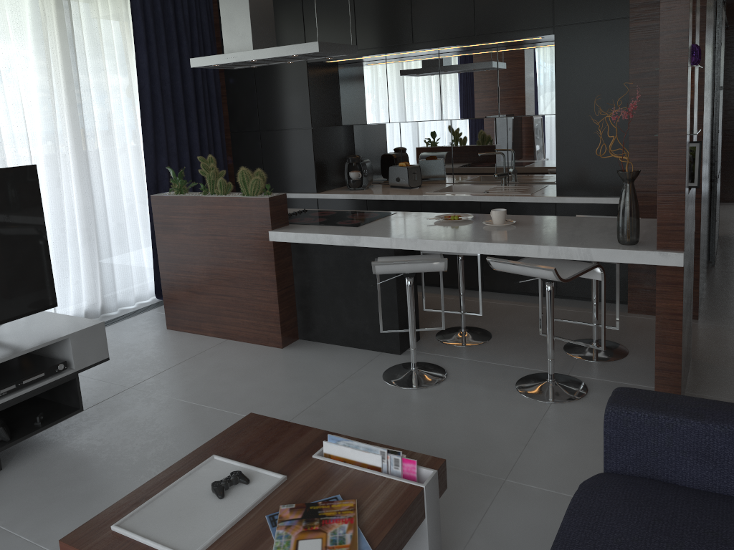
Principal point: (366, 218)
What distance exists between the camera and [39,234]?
3.03 m

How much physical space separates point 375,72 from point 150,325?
280cm

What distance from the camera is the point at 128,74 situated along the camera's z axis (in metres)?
4.98

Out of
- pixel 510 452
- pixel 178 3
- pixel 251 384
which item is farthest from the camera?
pixel 178 3

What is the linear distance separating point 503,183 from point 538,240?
2.11 metres

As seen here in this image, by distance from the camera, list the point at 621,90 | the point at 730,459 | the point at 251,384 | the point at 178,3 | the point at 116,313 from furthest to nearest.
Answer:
the point at 178,3, the point at 116,313, the point at 621,90, the point at 251,384, the point at 730,459

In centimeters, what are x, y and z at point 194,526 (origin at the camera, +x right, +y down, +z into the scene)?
(-47, 85, 174)

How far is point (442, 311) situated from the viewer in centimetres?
358

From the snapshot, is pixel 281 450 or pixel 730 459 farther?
pixel 281 450

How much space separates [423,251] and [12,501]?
236 centimetres

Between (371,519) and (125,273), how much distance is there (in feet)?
12.7

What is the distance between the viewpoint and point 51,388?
10.2 feet

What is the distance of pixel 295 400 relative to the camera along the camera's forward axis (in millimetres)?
3246

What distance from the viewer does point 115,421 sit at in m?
3.15

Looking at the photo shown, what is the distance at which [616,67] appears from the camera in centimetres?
412

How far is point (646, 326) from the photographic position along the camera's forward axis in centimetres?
396

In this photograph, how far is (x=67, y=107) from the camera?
4618 millimetres

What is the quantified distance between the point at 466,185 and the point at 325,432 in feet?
11.4

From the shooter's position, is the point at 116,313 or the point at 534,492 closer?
the point at 534,492

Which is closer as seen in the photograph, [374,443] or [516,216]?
[374,443]

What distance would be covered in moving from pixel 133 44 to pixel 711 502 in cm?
488

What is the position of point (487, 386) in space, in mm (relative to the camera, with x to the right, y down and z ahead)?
(624, 867, 3269)

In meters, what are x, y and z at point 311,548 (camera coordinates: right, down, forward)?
(-0.14, 0.84, 1.61)
